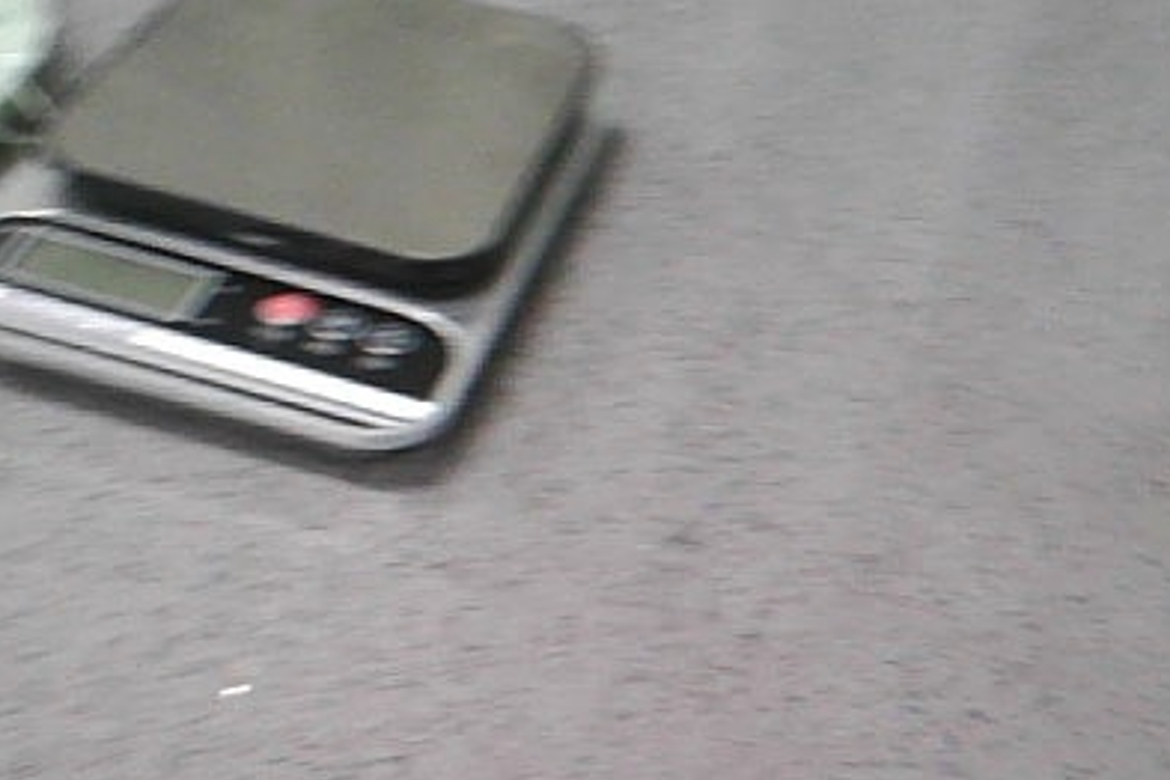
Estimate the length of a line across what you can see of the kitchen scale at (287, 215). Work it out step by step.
Real span ≈ 14.5 cm
Opposite edges: (48, 128), (543, 260)
Span in pixels = √((543 - 48)² + (260 - 128)²) = 512 px
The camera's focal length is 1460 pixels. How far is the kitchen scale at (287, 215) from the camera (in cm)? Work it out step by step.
Depth = focal length · real span / span in pixels = 1460 · 14.5 / 512 = 41.3 cm
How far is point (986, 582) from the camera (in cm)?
39.4
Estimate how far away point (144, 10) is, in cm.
54.0
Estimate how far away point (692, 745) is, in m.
0.345
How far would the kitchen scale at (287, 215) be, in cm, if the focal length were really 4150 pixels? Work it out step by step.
Depth = focal length · real span / span in pixels = 4150 · 14.5 / 512 = 117.5 cm
